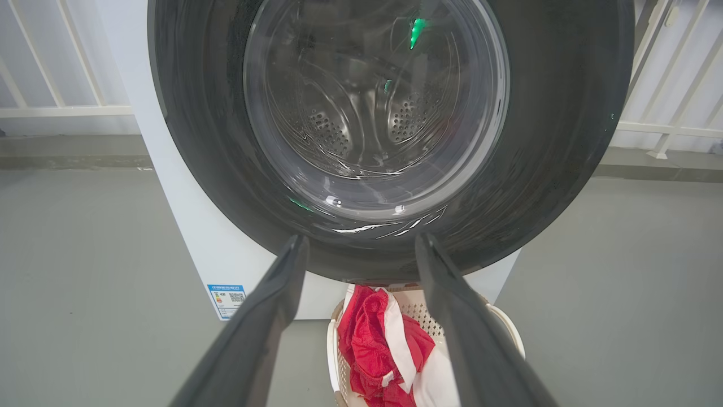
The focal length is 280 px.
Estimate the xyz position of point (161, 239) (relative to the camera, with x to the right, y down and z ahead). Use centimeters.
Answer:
(-59.8, 13.2, 80.2)

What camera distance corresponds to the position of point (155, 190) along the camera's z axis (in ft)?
3.261

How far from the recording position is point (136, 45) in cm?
29.5

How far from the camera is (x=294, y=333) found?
569mm

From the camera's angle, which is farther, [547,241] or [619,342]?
[547,241]

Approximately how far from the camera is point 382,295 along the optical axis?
16.61 inches

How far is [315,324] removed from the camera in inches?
23.07

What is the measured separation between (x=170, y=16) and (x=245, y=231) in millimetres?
268

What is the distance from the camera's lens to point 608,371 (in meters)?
0.501

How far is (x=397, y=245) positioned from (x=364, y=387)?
9.46 inches

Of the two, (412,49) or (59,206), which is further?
(59,206)

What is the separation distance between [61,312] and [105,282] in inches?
4.01

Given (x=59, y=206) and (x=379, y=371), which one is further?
(x=59, y=206)

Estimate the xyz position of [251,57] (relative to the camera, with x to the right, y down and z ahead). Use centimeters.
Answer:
(-12.8, -15.9, 31.4)

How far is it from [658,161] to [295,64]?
1682 millimetres

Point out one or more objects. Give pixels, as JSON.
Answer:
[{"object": "door", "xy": [553, 141]}]

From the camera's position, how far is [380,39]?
12.77 inches

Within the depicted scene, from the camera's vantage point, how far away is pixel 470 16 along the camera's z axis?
302 mm
